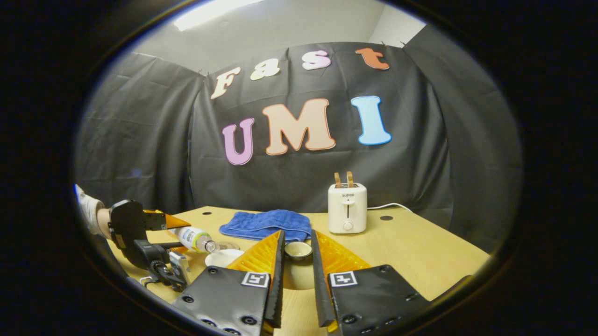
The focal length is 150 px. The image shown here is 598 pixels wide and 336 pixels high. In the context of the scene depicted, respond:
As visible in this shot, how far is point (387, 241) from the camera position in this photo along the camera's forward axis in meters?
0.32

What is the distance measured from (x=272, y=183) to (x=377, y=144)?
596 millimetres

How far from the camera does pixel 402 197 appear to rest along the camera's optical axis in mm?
574

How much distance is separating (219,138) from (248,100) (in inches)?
14.36

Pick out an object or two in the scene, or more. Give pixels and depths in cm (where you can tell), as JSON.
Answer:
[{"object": "wooden table", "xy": [420, 252]}, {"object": "coaster", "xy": [230, 246], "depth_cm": 34.9}, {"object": "teacup lid", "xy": [298, 251], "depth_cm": 11.3}, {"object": "blue cloth", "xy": [266, 224], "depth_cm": 45.2}, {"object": "bottle", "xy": [194, 238], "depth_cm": 18.6}, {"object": "white toaster", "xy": [347, 207], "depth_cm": 40.6}]

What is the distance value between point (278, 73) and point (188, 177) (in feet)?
3.70

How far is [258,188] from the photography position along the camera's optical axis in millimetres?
830

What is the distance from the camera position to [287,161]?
0.78 metres

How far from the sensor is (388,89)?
598 mm

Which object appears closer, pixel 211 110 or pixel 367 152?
pixel 367 152

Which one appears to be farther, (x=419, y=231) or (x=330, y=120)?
(x=330, y=120)

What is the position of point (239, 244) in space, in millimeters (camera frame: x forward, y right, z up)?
(372, -182, -252)

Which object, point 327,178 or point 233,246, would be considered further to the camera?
point 327,178

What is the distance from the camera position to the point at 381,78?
611 mm

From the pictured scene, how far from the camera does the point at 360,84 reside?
0.66m

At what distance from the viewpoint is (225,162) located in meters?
0.89

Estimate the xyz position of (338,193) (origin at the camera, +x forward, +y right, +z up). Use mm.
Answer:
(417, 113, -73)

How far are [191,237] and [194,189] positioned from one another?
1.02 m
